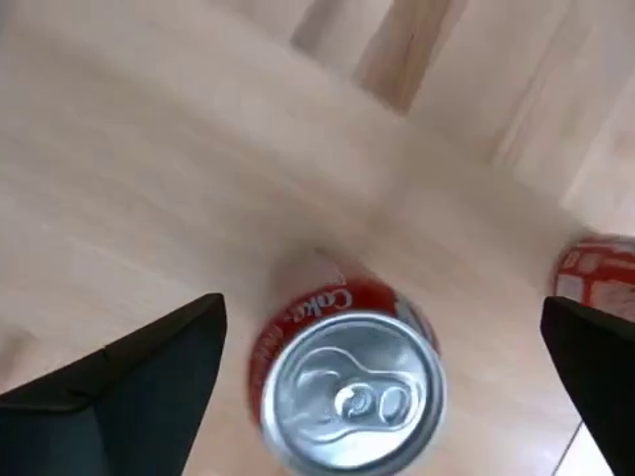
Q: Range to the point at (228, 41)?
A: 23.4 cm
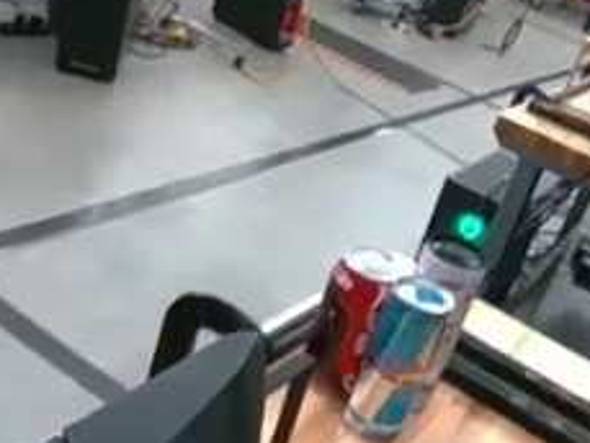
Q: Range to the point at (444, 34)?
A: 613.5 cm
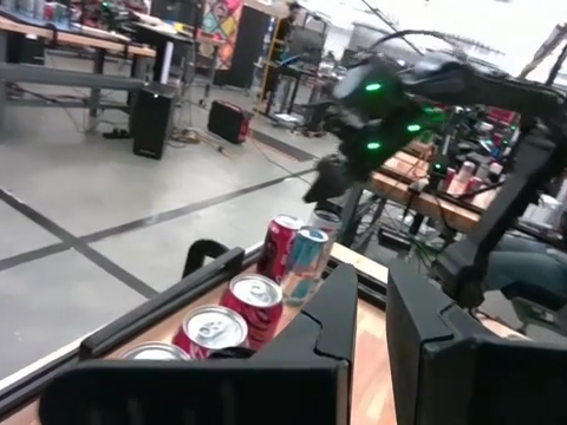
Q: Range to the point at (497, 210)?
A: 62.1 cm
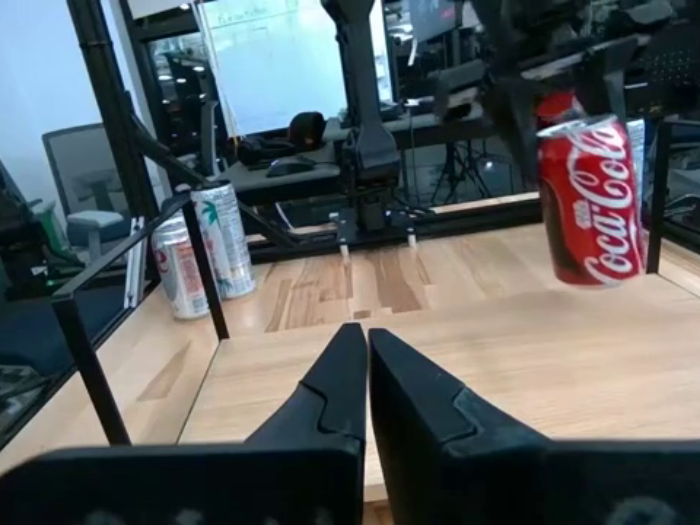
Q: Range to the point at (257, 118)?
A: 331.2 cm
